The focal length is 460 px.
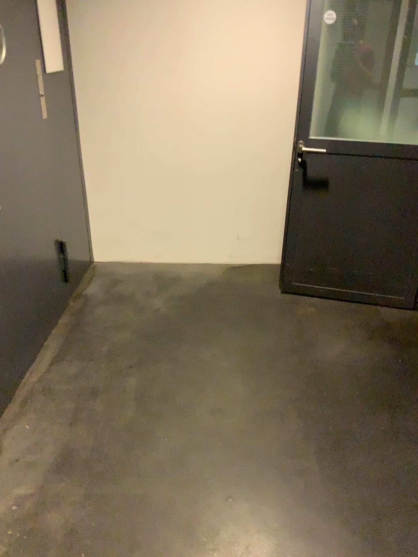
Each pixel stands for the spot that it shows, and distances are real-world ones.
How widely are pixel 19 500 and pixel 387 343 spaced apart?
200 centimetres

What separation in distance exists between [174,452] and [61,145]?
194 centimetres

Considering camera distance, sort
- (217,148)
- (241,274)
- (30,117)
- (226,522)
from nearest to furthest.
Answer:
1. (226,522)
2. (30,117)
3. (217,148)
4. (241,274)

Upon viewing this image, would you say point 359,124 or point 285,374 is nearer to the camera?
point 285,374

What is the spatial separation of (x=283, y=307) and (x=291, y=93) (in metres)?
1.42

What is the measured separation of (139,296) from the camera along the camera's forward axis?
3.16m

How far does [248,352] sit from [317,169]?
3.83ft

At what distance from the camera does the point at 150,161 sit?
331 cm

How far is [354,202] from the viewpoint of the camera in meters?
2.81

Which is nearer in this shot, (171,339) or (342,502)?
(342,502)

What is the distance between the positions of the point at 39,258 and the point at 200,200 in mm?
1340

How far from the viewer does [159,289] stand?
325 cm

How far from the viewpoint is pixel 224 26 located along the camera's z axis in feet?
9.59

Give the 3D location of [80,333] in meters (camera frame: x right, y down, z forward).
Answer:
(-0.76, 0.36, 2.75)

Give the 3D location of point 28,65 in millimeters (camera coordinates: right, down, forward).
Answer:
(-904, -1041, 2330)

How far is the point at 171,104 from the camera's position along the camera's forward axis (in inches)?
123

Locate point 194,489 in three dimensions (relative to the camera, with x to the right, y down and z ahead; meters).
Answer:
(-0.06, 0.84, 1.79)

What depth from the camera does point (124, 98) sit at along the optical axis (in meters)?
3.12

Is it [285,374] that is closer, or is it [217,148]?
[285,374]

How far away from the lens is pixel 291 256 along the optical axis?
3100 millimetres

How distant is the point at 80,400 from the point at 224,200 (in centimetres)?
182

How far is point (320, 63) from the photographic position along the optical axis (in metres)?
2.55

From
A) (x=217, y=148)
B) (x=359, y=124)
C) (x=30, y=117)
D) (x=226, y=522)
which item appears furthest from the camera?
(x=217, y=148)
